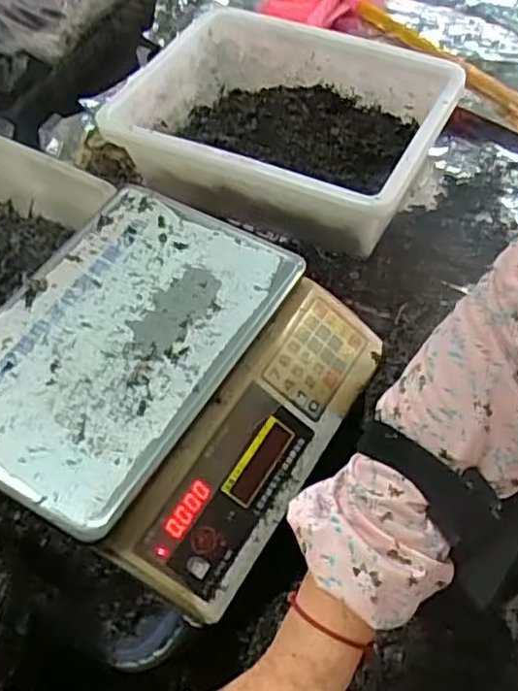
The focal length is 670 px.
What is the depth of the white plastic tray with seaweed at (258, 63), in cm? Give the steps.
Endpoints: (129, 77), (423, 165)
Real size: about 38.4 cm
Apparent size = sqrt((423 - 129)^2 + (165 - 77)^2) = 307 px
Depth = focal length * real size / apparent size = 670 * 38.4 / 307 = 83.8 cm
